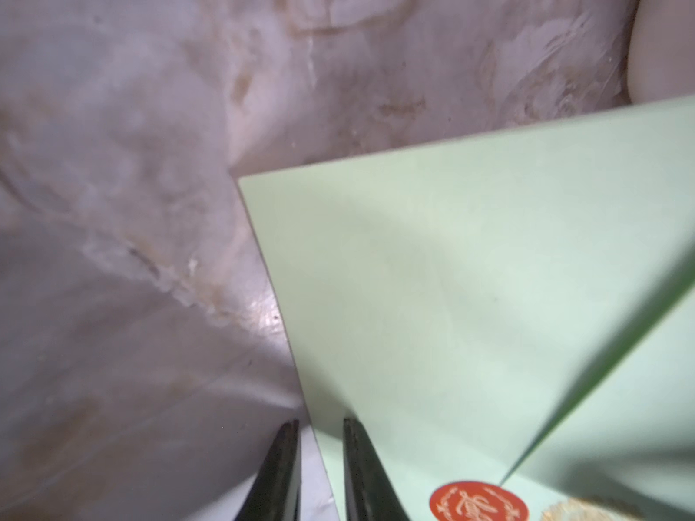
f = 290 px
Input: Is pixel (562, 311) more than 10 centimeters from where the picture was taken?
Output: no
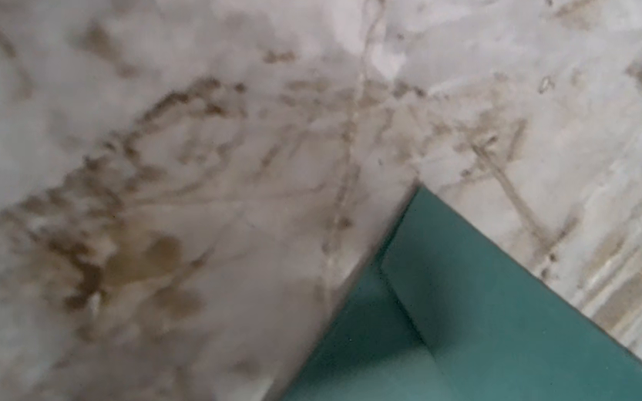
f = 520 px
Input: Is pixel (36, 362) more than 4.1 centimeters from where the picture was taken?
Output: yes
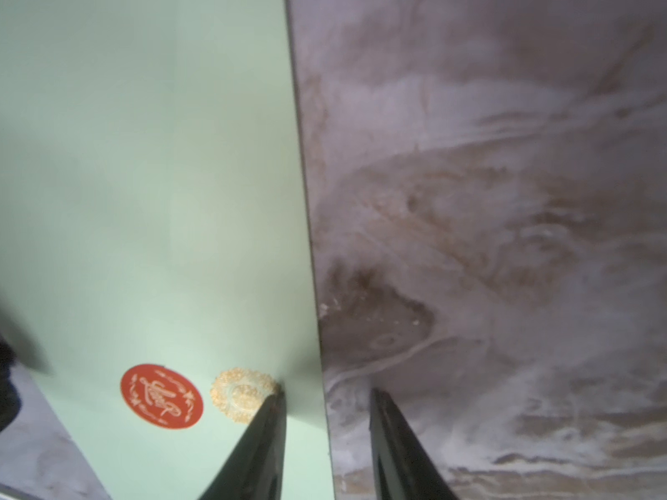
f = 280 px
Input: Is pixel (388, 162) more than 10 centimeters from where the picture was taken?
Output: no
